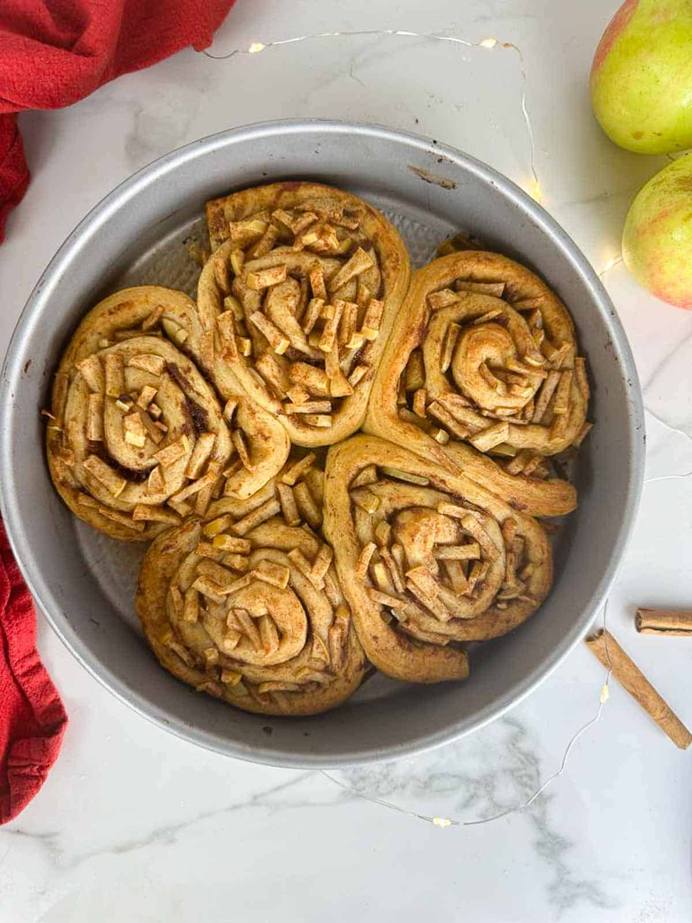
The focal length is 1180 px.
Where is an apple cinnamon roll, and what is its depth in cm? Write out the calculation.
Pixel: (485, 378)
Edge pixels: (436, 259), (542, 514)
Apparent size = √((542 - 436)² + (514 - 259)²) = 276 px
Actual size ≈ 10.8 cm
Distance = focal length · actual size / apparent size = 1180 · 10.8 / 276 = 46.2 cm
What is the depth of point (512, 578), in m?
0.465
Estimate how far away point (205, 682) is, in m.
0.468
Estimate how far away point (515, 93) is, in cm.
51.7
